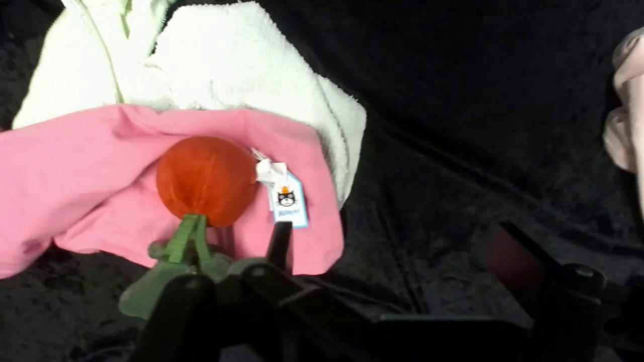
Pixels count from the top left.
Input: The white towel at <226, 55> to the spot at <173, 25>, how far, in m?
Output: 0.055 meters
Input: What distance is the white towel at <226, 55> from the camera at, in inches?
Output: 12.5 inches
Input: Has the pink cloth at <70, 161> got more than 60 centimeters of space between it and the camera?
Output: Nope
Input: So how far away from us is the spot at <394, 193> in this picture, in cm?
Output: 36.8 centimeters
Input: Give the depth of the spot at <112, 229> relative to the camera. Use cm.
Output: 36.1 centimeters
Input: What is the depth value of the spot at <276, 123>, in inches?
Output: 12.6 inches
